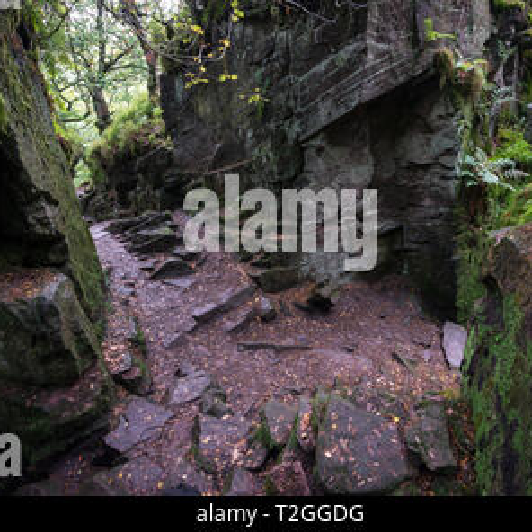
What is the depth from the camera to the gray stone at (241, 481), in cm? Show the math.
Opposite edges: (224, 490), (258, 490)
Actual size across the view ~ 29.4 cm
Apparent size = 258 - 224 = 34 px
Focal length ~ 340 px
Distance = focal length * actual size / apparent size = 340 * 29.4 / 34 = 294.0 cm
